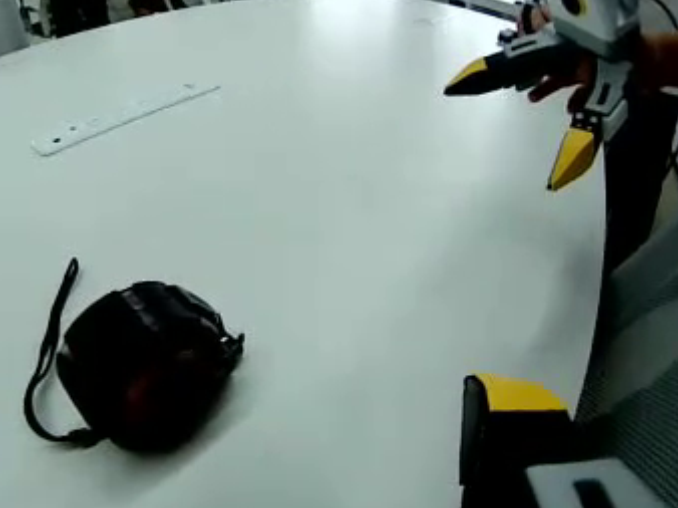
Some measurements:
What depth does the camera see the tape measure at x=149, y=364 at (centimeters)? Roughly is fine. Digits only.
17
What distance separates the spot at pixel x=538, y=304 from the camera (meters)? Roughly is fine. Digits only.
0.34
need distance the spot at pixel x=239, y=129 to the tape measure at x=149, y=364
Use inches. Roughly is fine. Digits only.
16
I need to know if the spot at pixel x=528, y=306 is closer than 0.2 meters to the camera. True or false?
False
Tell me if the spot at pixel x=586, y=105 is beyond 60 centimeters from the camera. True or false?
False
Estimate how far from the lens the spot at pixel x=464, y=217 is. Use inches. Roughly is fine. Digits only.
17
